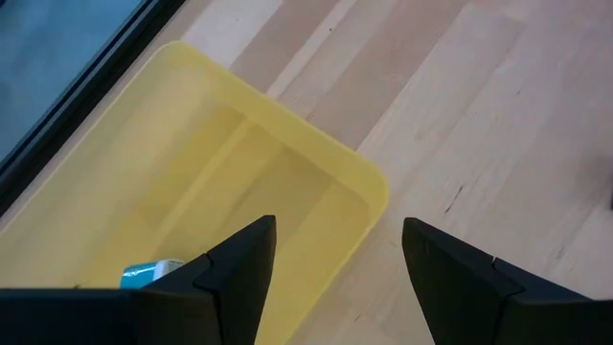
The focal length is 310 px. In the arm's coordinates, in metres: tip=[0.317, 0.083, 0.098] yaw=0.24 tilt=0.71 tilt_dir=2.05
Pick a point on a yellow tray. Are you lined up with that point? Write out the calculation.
Yellow tray: pixel (288, 163)
Going straight down, the gripper lands at: (356, 255)
Offset right in the image ≈ -0.048 m
Offset up in the image ≈ 0.069 m
Image right, in the arm's axes = (cos(yaw), sin(yaw)) = (cos(0.24), sin(0.24)) = (0.971, 0.238)
Image up, in the arm's axes = (-sin(yaw), cos(yaw)) = (-0.238, 0.971)
Move = offset right × image right + offset up × image up = -0.048 × (0.971, 0.238) + 0.069 × (-0.238, 0.971) = (-0.063, 0.056) m
Goal = tip + move = (0.317, 0.083) + (-0.063, 0.056) = (0.254, 0.139) m
Length of the move = √((-0.063)² + 0.056²) = 0.084 m
Lined up (within 0.02 m)? 0.084 ≥ 0.02, so no
